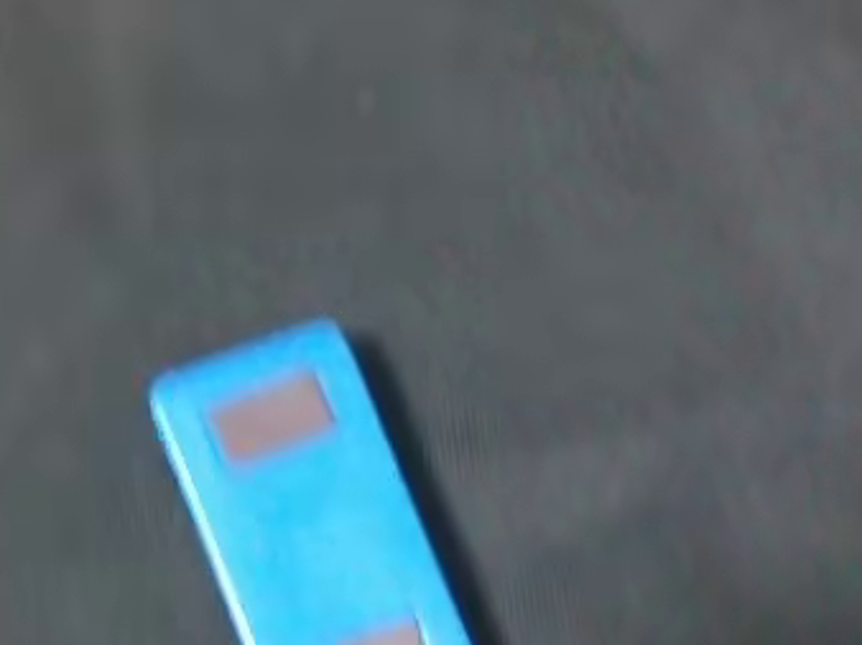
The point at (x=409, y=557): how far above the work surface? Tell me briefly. The point at (x=409, y=557) is 1.6 centimetres above the work surface.
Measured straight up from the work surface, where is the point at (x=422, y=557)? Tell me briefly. The point at (x=422, y=557) is 1.6 centimetres above the work surface.
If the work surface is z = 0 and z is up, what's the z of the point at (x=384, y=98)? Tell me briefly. Measured up from the work surface, the point at (x=384, y=98) is at 0.0 centimetres.
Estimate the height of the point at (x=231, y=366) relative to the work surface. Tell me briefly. The point at (x=231, y=366) is 1.8 centimetres above the work surface.
